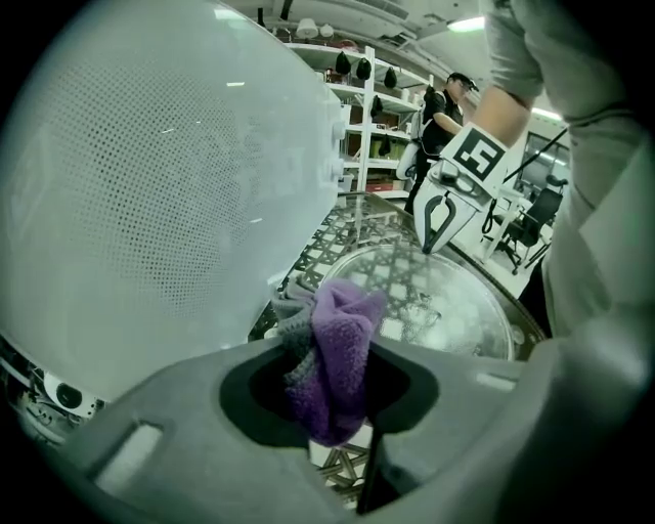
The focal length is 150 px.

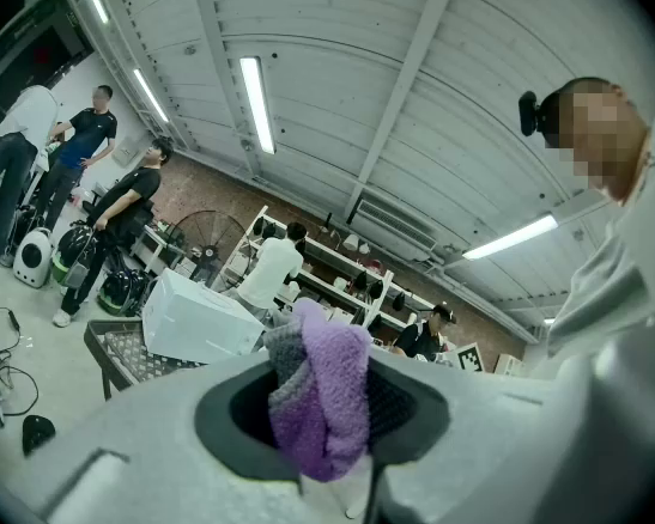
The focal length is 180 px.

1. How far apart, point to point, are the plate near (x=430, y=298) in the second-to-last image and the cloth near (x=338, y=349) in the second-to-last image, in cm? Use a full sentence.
distance from the plate near (x=430, y=298) in the second-to-last image to the cloth near (x=338, y=349) in the second-to-last image is roughly 18.8 centimetres
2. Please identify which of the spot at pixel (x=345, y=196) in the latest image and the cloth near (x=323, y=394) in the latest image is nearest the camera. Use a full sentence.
Checking the spot at pixel (x=345, y=196) in the latest image against the cloth near (x=323, y=394) in the latest image, the one with less depth is the cloth near (x=323, y=394) in the latest image.
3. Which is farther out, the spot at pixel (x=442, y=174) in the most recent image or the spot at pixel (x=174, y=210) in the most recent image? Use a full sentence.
Of the spot at pixel (x=442, y=174) in the most recent image and the spot at pixel (x=174, y=210) in the most recent image, the more remote from the camera is the spot at pixel (x=174, y=210) in the most recent image.
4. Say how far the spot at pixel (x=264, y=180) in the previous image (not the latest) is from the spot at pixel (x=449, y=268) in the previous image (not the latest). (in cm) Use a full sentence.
The distance from the spot at pixel (x=264, y=180) in the previous image (not the latest) to the spot at pixel (x=449, y=268) in the previous image (not the latest) is 30.0 centimetres.
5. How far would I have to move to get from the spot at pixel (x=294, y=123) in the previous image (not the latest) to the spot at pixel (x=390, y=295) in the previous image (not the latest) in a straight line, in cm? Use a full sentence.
The spot at pixel (x=294, y=123) in the previous image (not the latest) and the spot at pixel (x=390, y=295) in the previous image (not the latest) sit about 23.8 centimetres from each other.
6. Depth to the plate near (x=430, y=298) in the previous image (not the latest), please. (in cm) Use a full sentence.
The range from the camera to the plate near (x=430, y=298) in the previous image (not the latest) is 19.3 centimetres.
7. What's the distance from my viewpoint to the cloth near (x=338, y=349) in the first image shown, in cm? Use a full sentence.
Measured from the camera, the cloth near (x=338, y=349) in the first image shown is 7.0 centimetres away.
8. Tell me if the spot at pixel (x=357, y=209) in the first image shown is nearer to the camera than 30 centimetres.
no
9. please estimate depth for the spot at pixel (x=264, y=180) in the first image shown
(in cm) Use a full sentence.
The distance between the lens and the spot at pixel (x=264, y=180) in the first image shown is 11.3 centimetres.
